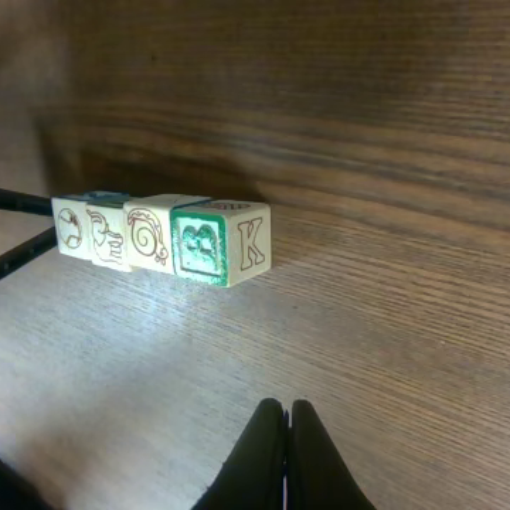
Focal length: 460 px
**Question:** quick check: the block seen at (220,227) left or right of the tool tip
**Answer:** left

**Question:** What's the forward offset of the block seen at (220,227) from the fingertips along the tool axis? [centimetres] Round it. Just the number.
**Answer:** 9

